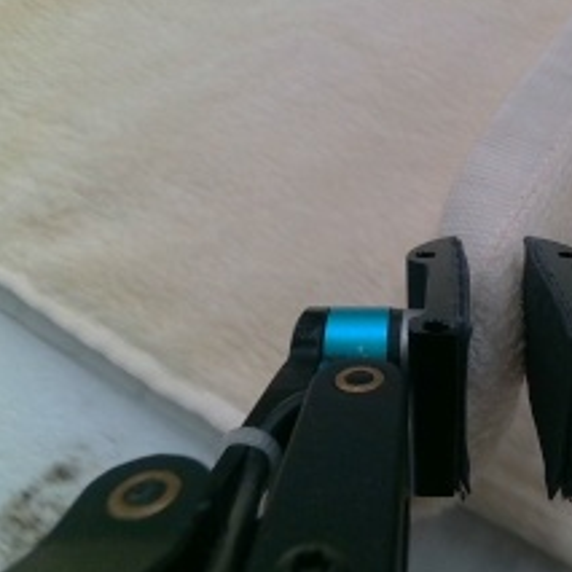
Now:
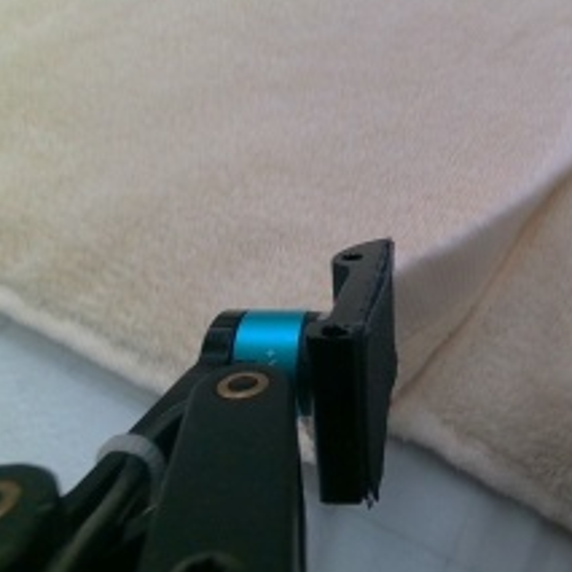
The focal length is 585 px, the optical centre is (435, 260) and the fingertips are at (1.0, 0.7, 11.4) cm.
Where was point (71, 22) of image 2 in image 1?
[208, 79]
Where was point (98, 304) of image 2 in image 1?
[241, 382]
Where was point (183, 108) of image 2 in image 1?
[324, 181]
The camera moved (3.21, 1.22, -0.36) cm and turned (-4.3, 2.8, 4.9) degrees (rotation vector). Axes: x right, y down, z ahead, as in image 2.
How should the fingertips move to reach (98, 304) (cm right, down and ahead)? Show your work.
In image 1: (241, 382)
Lens distortion: small
With the camera's turn undone = (241, 382) rotated by (4.3, -2.8, -4.9) degrees = (221, 356)
Shift in x = 221 − 98 = 123 px
Pixels from centre = 221 − 435 = -214 px
Depth = (focal length × move right − pixels from centre × move ahead) / shift = (585 × 3.21 − (-214) × (-0.36)) / 123 = (1877.85 − 77.04) / 123 = 1800.81 / 123 = 14.6 cm
Right of the camera = (x − centre x) × depth / focal length = (98 − 435) × 14.6 / 585 = -8.4 cm
Down from the camera = (y − centre y) × depth / focal length = (304 − 260) × 14.6 / 585 = 1.1 cm
Offset = (right, down, depth) − fingertips = (-8.4, 1.1, 14.6) − (1.0, 0.7, 11.4) = (-9.4, 0.4, 3.2) cm
Between the fingers? no
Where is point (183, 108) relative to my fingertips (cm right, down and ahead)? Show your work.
In image 1: (324, 181)
Lens distortion: small
With the camera's turn undone = (324, 181) rotated by (4.3, -2.8, -4.9) degrees = (284, 146)
Shift in x = 284 − 183 = 101 px
Pixels from centre = 284 − 435 = -151 px
Depth = (focal length × move right − pixels from centre × move ahead) / shift = (585 × 3.21 − (-151) × (-0.36)) / 101 = (1877.85 − 54.36) / 101 = 1823.49 / 101 = 18.1 cm
Right of the camera = (x − centre x) × depth / focal length = (183 − 435) × 18.1 / 585 = -7.8 cm
Down from the camera = (y − centre y) × depth / focal length = (108 − 260) × 18.1 / 585 = -4.7 cm
Offset = (right, down, depth) − fingertips = (-7.8, -4.7, 18.1) − (1.0, 0.7, 11.4) = (-8.8, -5.4, 6.7) cm
Between the fingers? no
